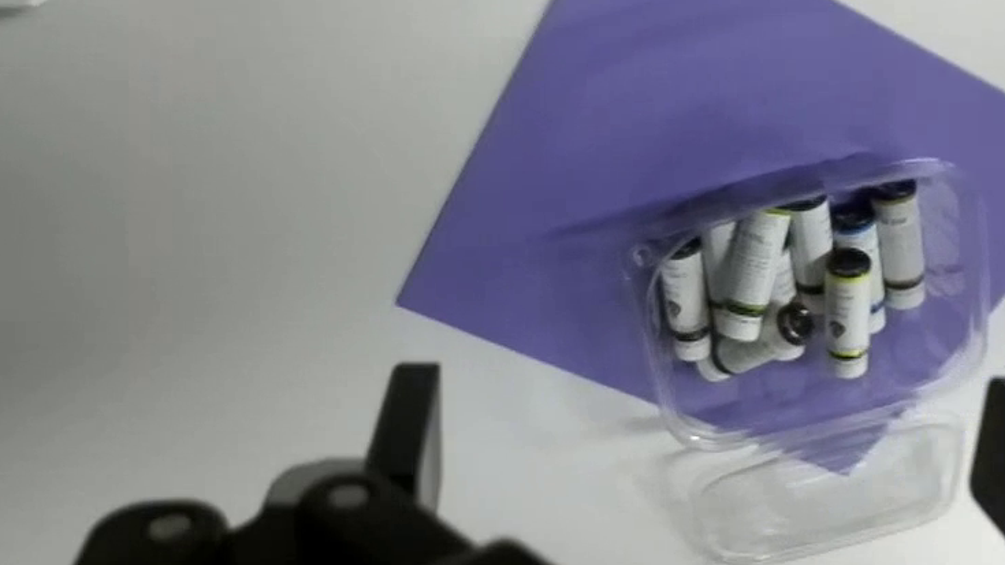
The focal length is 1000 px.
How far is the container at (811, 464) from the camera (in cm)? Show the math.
Physical size ≈ 20.6 cm
Edge pixels: (652, 382), (987, 344)
Size in pixels = sqrt((987 - 652)^2 + (382 - 344)^2) = 337 px
Distance = focal length * physical size / size in pixels = 1000 * 20.6 / 337 = 61.1 cm
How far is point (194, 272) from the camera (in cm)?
56.5
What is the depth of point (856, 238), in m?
0.541
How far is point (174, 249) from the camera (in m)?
0.557
